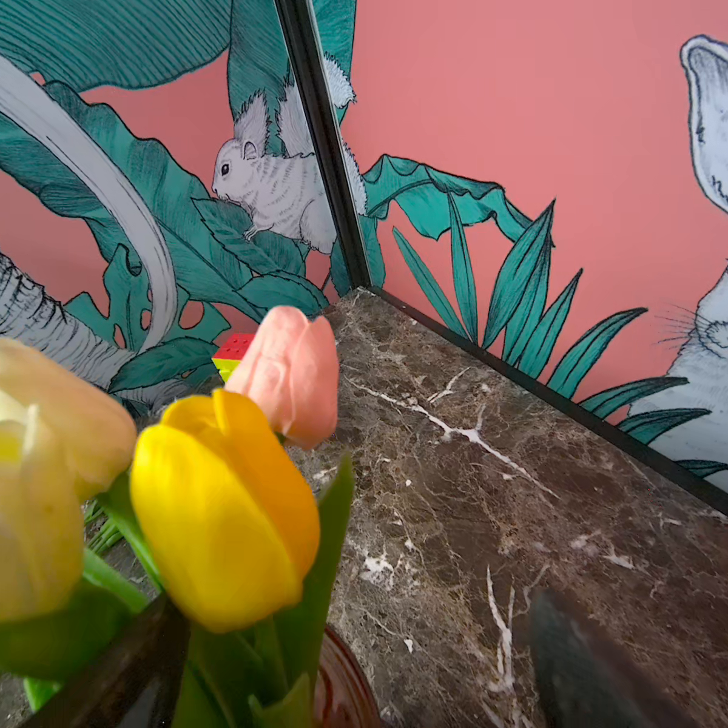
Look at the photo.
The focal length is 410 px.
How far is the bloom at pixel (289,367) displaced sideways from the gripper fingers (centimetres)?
left by 2.0

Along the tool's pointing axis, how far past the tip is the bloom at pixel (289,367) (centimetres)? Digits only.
4.2

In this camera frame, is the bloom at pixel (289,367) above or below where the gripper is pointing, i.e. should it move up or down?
up

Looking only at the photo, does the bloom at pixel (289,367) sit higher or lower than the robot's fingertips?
higher

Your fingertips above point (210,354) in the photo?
no

